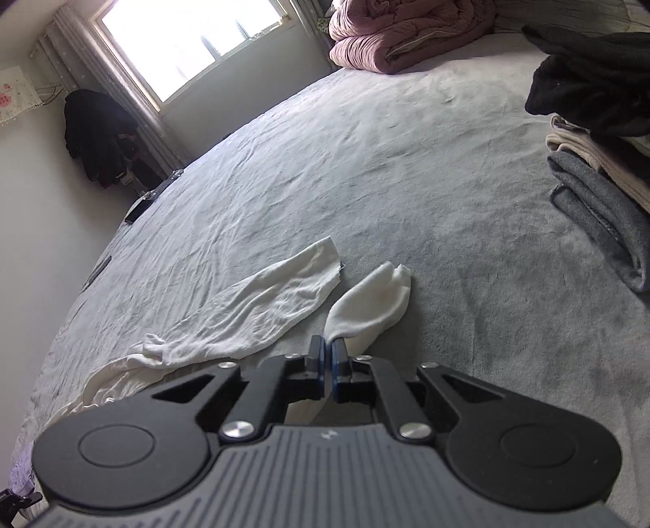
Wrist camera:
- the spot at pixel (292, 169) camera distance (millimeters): 510
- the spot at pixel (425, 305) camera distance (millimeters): 198
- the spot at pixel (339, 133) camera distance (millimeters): 522
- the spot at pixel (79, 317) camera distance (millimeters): 750
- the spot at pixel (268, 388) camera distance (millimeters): 78
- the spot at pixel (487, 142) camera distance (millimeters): 286
